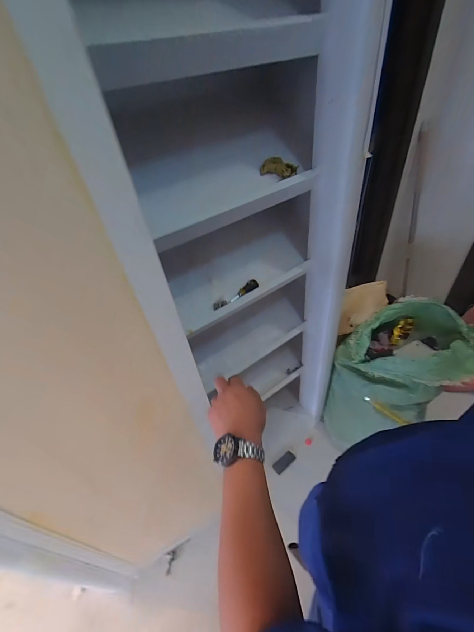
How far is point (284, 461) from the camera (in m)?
1.340
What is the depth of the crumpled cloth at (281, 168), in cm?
67.1
